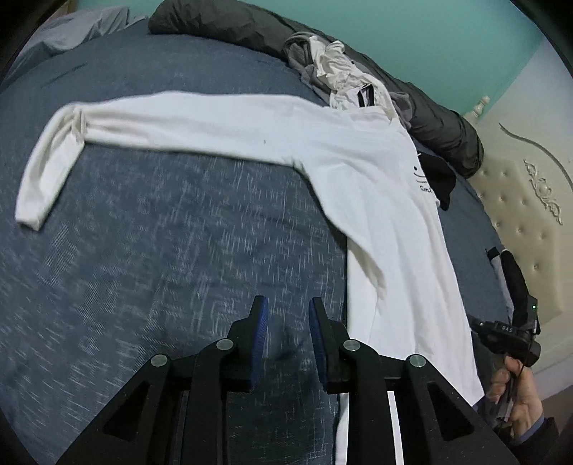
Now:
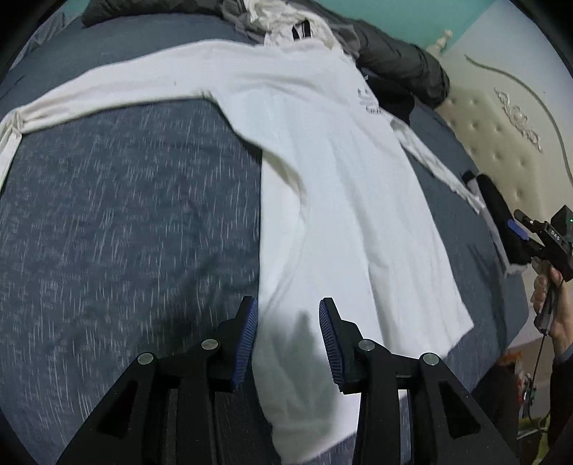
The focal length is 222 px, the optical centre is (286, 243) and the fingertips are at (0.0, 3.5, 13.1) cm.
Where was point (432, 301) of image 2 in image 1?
[457, 376]
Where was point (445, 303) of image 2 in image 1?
[466, 376]
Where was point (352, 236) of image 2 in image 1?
[408, 324]
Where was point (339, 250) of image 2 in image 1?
[399, 337]
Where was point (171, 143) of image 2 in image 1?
[268, 216]
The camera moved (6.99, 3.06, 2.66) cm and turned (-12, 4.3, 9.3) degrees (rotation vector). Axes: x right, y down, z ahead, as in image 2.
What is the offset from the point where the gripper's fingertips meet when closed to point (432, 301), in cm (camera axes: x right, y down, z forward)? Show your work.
Same point in image 1: (457, 376)
Lens distortion: too large to triangulate
Depth ~ 22.2 cm
Right of the camera ~ 17.9 cm
Down from the camera ~ 7.1 cm
Offset = (right, down, depth) - fingertips = (17.9, 7.1, 22.2) - (0.0, 3.5, 13.1) = (17.9, 3.6, 9.1) cm
Is that point where the fingertips would close? no
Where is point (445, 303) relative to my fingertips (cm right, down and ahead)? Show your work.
Same point in image 1: (466, 376)
Lens distortion: too large to triangulate
Depth ~ 23.2 cm
Right of the camera ~ 21.2 cm
Down from the camera ~ 8.1 cm
Offset = (right, down, depth) - fingertips = (21.2, 8.1, 23.2) - (0.0, 3.5, 13.1) = (21.2, 4.6, 10.1) cm
Is that point where the fingertips would close? no
